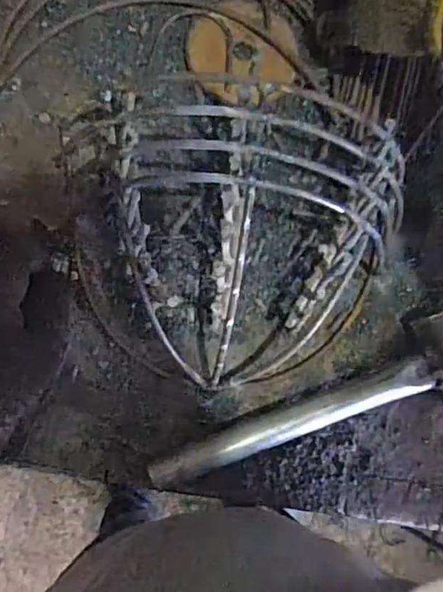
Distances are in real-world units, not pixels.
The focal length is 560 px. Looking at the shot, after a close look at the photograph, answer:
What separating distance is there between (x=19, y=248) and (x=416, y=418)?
313mm

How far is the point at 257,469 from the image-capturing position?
1.293 feet

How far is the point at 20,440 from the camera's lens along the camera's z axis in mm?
370

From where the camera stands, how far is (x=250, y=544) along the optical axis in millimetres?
374

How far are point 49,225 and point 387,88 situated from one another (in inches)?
10.81

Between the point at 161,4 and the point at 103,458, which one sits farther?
the point at 161,4

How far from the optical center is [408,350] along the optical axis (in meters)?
0.422

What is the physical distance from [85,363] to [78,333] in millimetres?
21

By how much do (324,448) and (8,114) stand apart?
33.9 cm

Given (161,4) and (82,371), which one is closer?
(82,371)

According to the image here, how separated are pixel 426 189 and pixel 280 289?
14.5 centimetres

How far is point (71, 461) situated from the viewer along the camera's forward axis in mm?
382

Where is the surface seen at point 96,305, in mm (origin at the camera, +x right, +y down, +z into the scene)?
(-90, 7, 400)

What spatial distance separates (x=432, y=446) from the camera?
41.5 centimetres

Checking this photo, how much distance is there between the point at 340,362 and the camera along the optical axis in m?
0.420

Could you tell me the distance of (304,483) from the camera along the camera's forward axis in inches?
15.64

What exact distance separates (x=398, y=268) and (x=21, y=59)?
12.96 inches

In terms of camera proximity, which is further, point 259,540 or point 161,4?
point 161,4

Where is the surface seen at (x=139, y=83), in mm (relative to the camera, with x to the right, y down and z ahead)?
(-64, -165, 438)

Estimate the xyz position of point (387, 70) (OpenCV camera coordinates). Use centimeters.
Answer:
(12.5, -17.0, 43.0)

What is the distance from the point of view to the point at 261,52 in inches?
17.54
